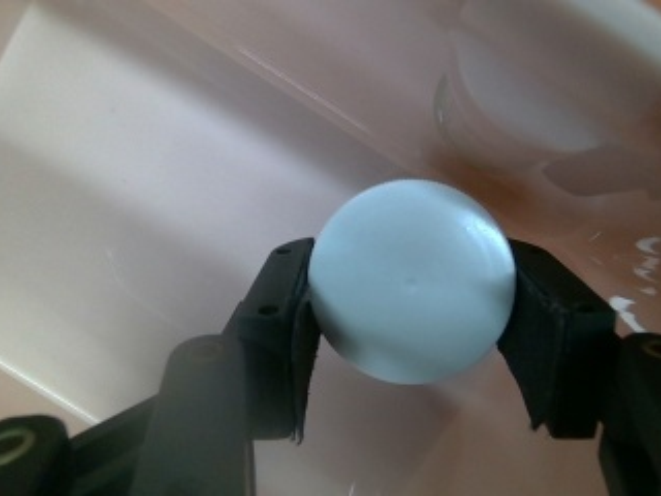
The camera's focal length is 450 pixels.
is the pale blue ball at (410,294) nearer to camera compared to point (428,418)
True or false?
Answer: true
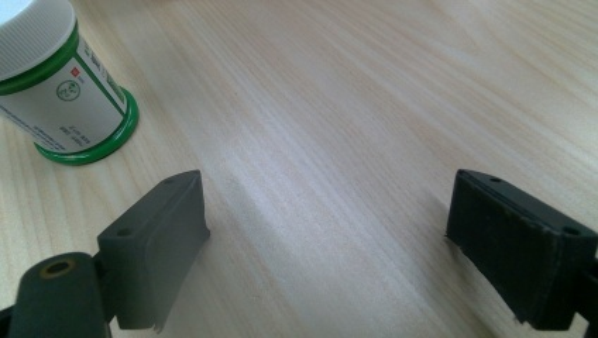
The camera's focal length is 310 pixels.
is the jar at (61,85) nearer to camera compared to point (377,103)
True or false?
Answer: true
